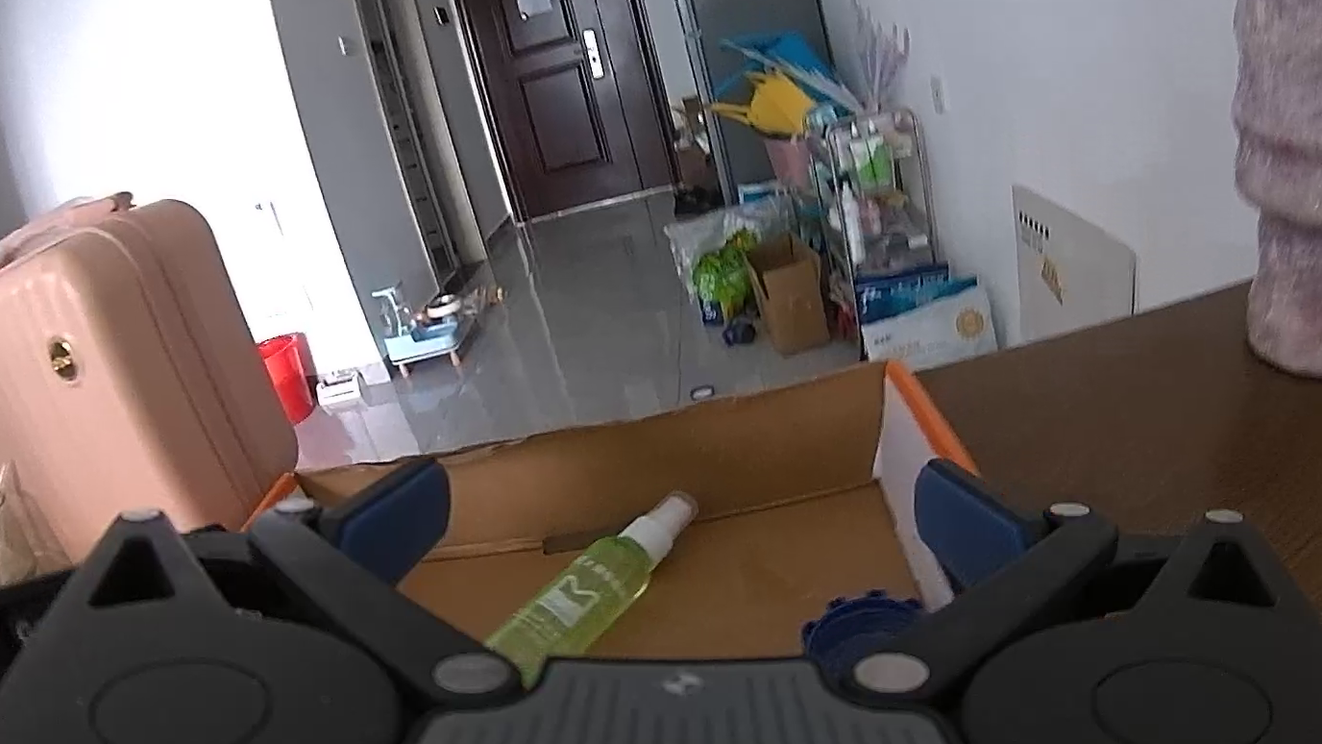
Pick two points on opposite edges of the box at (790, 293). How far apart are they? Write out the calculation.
Actual size ≈ 19.3 cm
Endpoints: (758, 303), (821, 285)
Apparent size = sqrt((821 - 758)^2 + (303 - 285)^2) = 66 px
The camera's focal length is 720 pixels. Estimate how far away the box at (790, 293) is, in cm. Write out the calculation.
Distance from the camera = focal length * actual size / apparent size = 720 * 19.3 / 66 = 210.5 cm
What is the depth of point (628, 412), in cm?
210.9
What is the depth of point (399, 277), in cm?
298.4
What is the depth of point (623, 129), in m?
4.498
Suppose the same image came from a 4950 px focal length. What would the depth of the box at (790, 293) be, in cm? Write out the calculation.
Distance from the camera = focal length * actual size / apparent size = 4950 * 19.3 / 66 = 1447.5 cm
